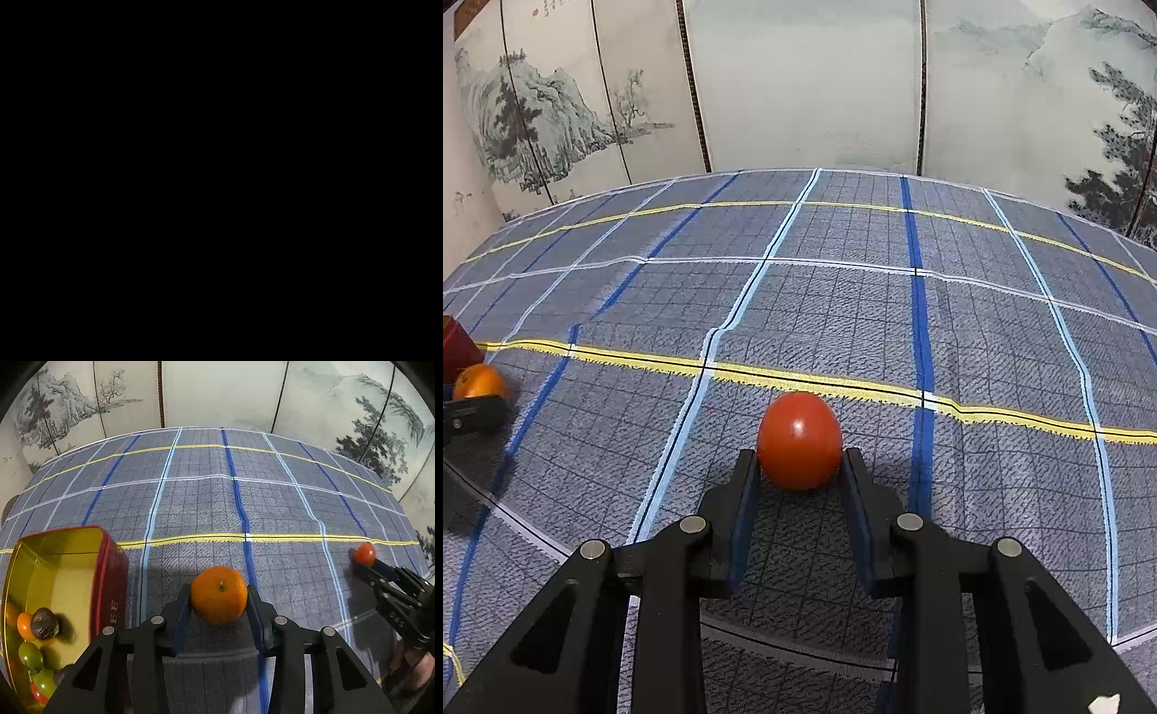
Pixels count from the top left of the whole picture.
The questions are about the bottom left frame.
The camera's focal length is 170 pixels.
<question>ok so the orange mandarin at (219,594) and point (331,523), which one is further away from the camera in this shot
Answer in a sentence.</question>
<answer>Between the orange mandarin at (219,594) and point (331,523), the greater distance from the camera belongs to point (331,523).</answer>
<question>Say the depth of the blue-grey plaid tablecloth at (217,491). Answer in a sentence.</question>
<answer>Judging by eye, the blue-grey plaid tablecloth at (217,491) is 0.21 m from the camera.</answer>
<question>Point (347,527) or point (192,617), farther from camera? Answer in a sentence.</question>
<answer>Of point (347,527) and point (192,617), the camera is farther from point (347,527).</answer>
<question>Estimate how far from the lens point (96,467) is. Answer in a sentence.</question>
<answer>Measured from the camera, point (96,467) is 0.24 m away.</answer>
